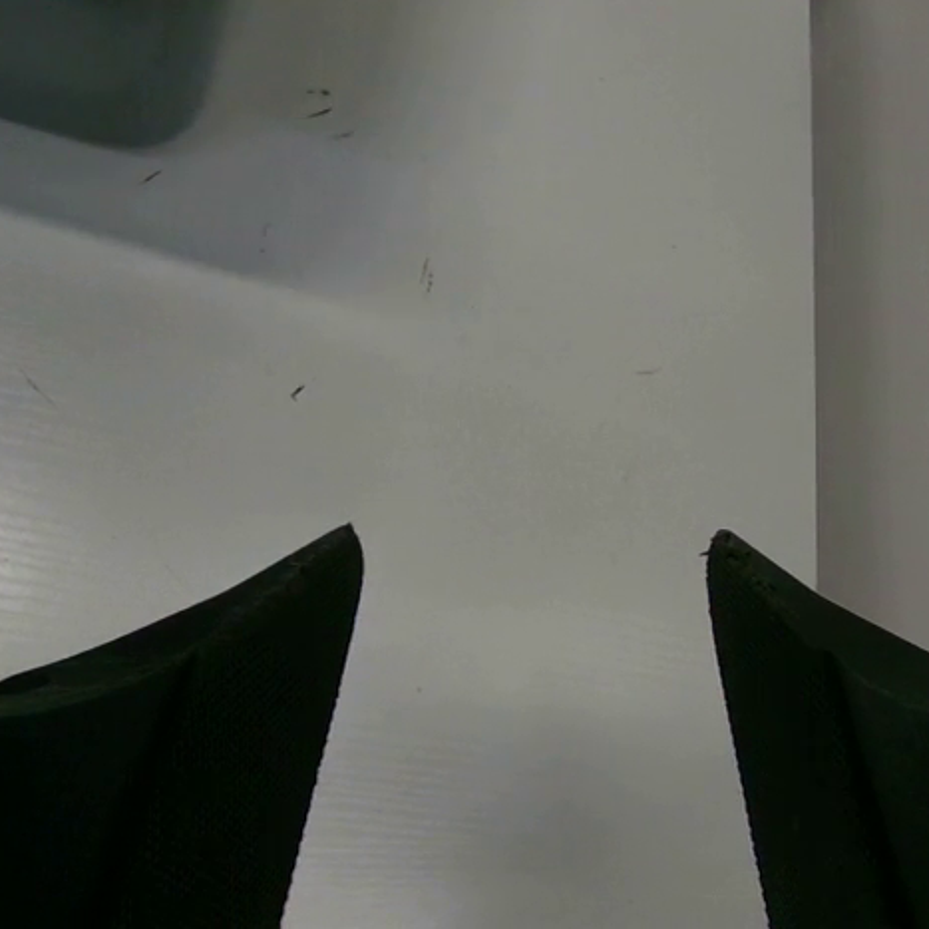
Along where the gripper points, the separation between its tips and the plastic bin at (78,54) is 23.1 centimetres.
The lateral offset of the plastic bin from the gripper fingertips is 18.7 centimetres left.
